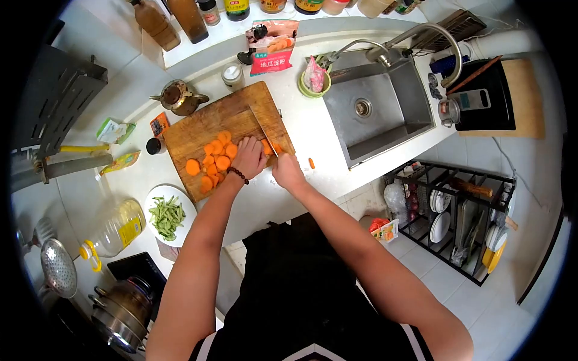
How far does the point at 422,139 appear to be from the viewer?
28.43 inches

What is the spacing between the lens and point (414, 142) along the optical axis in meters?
0.710

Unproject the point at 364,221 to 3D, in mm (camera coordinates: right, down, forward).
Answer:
(696, 441, 1683)

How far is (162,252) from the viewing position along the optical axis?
0.583 m

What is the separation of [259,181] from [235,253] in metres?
1.008

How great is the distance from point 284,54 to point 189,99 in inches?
12.48

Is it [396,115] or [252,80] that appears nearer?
[252,80]

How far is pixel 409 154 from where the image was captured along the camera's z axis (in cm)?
71.6

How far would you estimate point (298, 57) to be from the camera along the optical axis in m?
0.567

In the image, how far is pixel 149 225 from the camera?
1.797 ft

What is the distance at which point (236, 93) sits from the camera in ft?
1.740

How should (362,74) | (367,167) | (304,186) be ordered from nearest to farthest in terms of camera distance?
1. (304,186)
2. (367,167)
3. (362,74)

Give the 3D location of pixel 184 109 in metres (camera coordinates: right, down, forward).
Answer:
(-0.331, -0.202, 0.463)

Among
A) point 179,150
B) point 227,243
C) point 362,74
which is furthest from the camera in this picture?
point 362,74

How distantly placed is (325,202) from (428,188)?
92.8 centimetres

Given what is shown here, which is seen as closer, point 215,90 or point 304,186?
point 304,186

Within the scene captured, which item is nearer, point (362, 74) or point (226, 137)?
point (226, 137)

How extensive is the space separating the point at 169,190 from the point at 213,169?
0.668ft

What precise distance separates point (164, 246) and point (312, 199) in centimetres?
64.0

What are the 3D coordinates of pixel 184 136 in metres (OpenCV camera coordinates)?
(-0.358, -0.131, 0.520)

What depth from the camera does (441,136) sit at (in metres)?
0.749

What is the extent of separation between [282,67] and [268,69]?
4.6 cm

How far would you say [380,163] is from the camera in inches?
27.51
